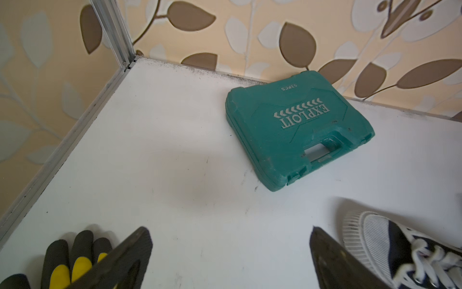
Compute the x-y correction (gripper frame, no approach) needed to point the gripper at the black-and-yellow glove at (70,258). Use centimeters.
left 18.6 centimeters, then down 10.7 centimeters

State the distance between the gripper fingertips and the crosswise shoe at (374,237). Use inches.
9.5 inches

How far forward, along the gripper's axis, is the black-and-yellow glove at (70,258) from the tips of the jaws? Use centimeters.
4.8 centimeters

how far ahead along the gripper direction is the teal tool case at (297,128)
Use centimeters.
19.9 centimeters

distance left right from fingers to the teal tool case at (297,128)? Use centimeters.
right 11.8 centimeters

